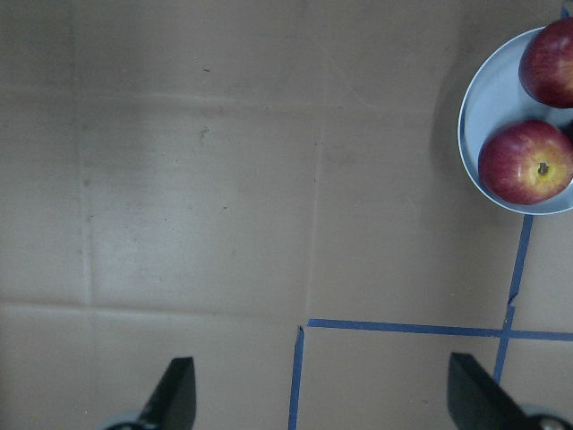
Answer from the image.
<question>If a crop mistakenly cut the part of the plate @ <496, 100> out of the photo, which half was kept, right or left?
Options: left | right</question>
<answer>left</answer>
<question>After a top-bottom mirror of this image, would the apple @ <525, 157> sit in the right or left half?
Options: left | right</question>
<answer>right</answer>
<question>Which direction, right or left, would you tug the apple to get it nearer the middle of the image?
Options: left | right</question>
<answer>left</answer>
